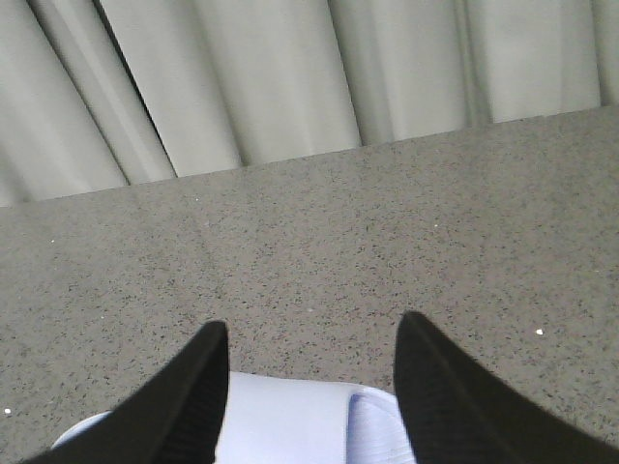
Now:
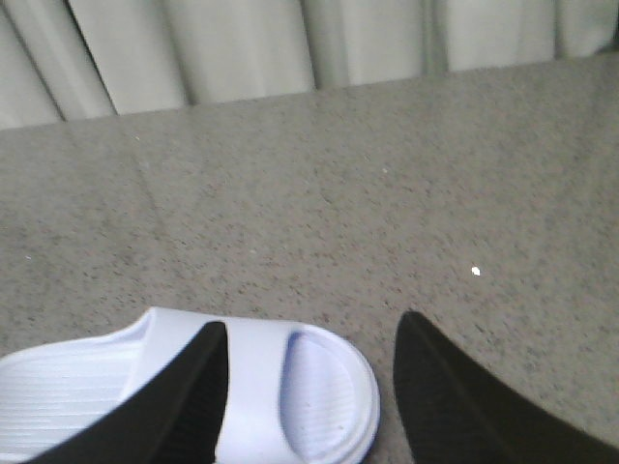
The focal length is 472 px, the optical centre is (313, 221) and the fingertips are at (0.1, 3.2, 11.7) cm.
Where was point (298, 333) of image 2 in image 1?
[358, 395]
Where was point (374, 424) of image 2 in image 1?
out of view
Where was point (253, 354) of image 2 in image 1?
[316, 415]
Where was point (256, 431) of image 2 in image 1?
out of view
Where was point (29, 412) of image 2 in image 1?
out of view
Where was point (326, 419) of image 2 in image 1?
out of view
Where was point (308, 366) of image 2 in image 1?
[371, 430]
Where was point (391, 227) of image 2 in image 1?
[446, 284]
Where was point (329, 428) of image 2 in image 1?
out of view
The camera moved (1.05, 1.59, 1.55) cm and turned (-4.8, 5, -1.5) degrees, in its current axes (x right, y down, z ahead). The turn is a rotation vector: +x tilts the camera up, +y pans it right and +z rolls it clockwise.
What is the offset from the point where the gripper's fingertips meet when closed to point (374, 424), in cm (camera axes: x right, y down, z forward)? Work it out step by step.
Same point in image 1: out of view, so can't triangulate
Estimated depth ≈ 23.4 cm
Right of the camera = (x − centre x) × depth ÷ focal length = (374 − 313) × 23.4 ÷ 472 = 3.0 cm
Down from the camera = (y − centre y) × depth ÷ focal length = (424 − 221) × 23.4 ÷ 472 = 10.1 cm
From the fingertips = (right, down, depth) − fingertips = (3.0, 10.1, 23.4) − (0.1, 3.2, 11.7) = (2.9, 6.9, 11.7) cm
Between the fingers? no
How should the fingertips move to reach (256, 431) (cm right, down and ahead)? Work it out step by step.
Same point in image 1: out of view, so can't triangulate
Estimated depth ≈ 22.3 cm
Right of the camera ≈ -2.6 cm
Down from the camera ≈ 9.8 cm
From the fingertips = (right, down, depth) − fingertips = (-2.6, 9.8, 22.3) − (0.1, 3.2, 11.7) = (-2.7, 6.6, 10.6) cm
Between the fingers? no
